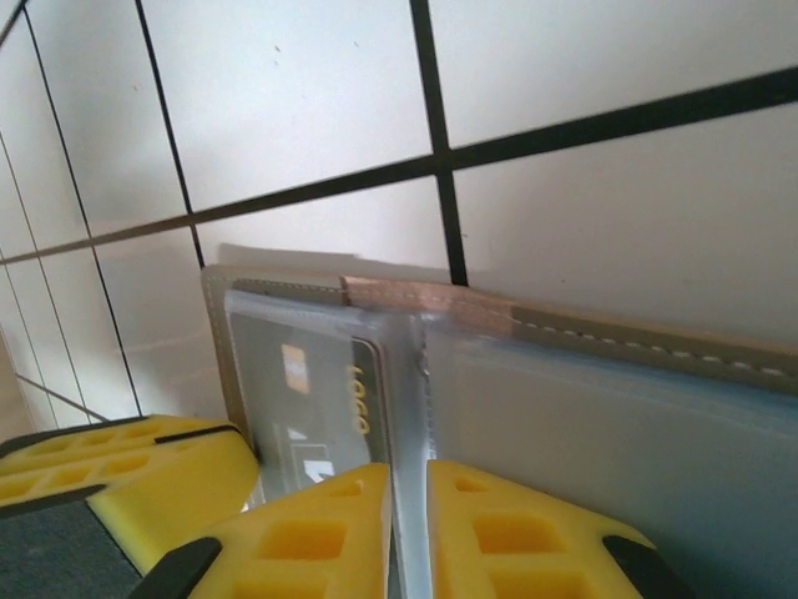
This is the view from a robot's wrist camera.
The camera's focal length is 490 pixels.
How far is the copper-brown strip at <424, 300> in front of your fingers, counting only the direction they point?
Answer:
Around 2.0cm.
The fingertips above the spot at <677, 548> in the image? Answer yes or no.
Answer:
Yes.
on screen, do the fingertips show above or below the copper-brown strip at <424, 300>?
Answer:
Below.
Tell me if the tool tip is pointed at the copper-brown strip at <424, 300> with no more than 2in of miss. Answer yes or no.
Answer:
Yes.
